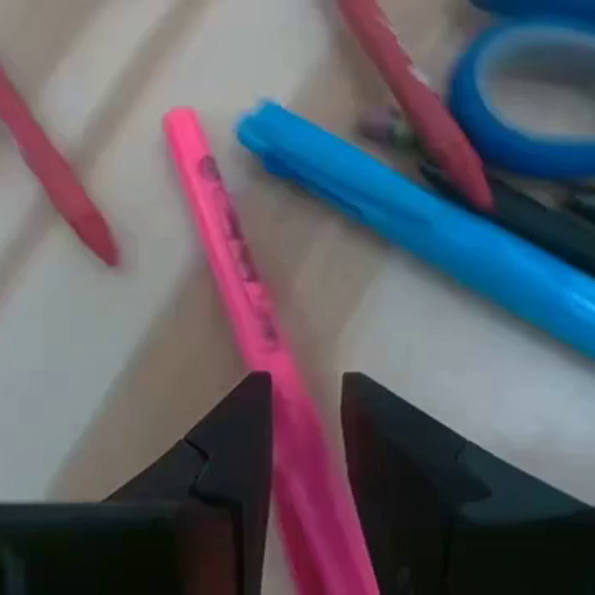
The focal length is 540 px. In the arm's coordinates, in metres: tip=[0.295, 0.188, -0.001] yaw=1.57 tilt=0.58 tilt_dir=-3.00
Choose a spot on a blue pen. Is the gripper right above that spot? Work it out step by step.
Blue pen: at (549, 295)
Going straight down, the gripper lands at: (307, 394)
Offset right in the image: about 0.050 m
Offset up in the image: about 0.020 m
Image right, in the arm's axes = (cos(yaw), sin(yaw)) = (cos(1.57), sin(1.57)) = (0.001, 1.000)
Image up, in the arm's axes = (-sin(yaw), cos(yaw)) = (-1.000, 0.001)
Move = offset right * image right + offset up * image up = 0.050 * (0.001, 1.000) + 0.020 * (-1.000, 0.001) = (-0.020, 0.050) m
Target = tip + move = (0.295, 0.188) + (-0.020, 0.050) = (0.275, 0.238) m
Length of the move = sqrt((-0.020)^2 + 0.050^2) = 0.054 m
Lined up (within 0.02 m)? 0.054 >= 0.02, so no
